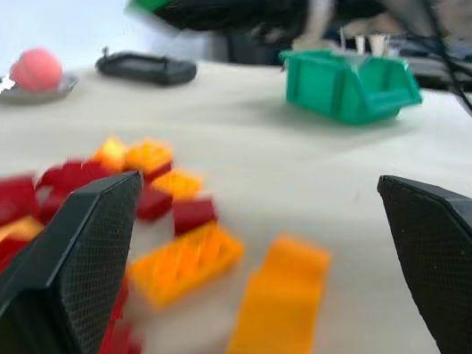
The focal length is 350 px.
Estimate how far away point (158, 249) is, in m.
0.237
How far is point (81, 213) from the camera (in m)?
0.069
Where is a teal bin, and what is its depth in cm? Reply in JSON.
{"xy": [360, 89], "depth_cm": 45.2}
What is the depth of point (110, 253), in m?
0.076
